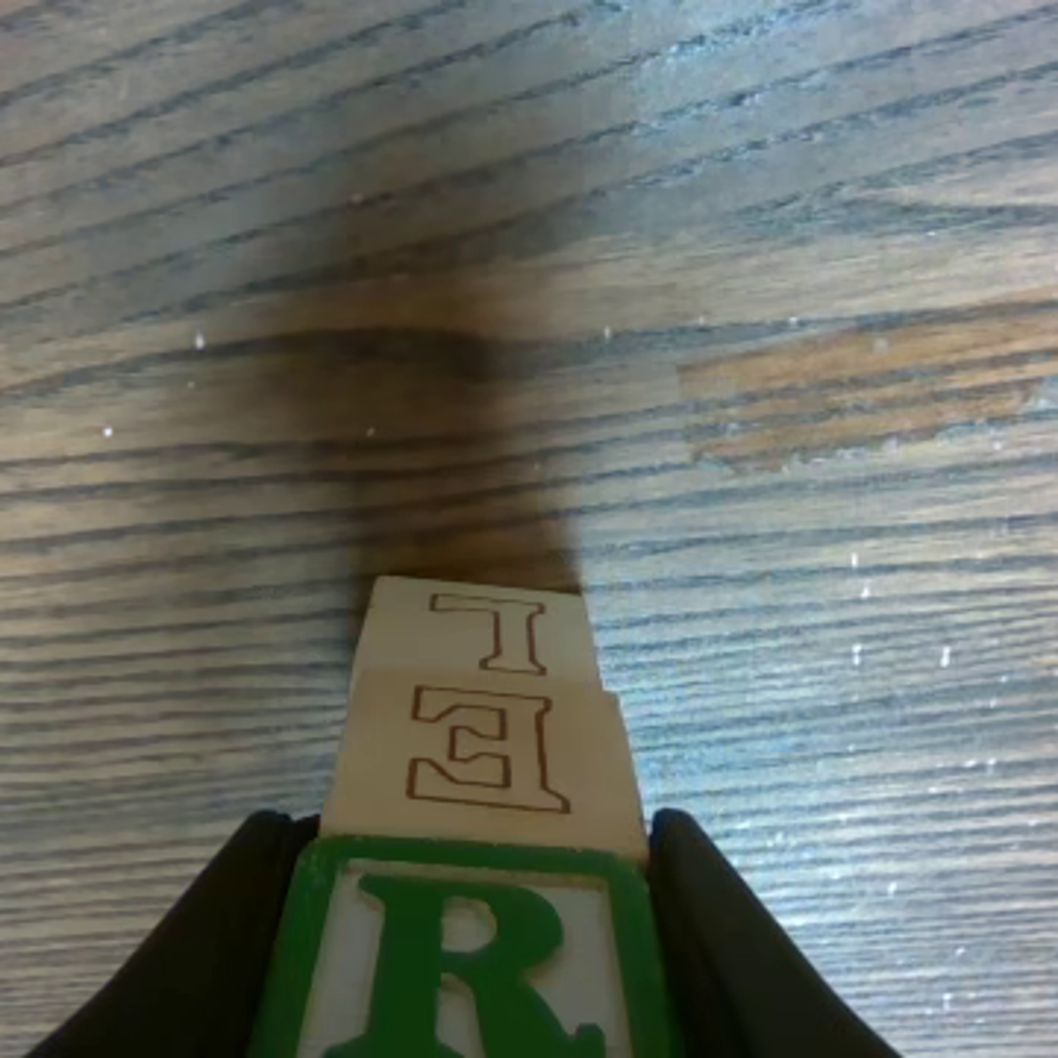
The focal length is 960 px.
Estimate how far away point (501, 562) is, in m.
0.14
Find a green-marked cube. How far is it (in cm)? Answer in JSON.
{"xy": [462, 950], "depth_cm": 7.0}
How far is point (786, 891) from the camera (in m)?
0.16
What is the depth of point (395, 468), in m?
0.14
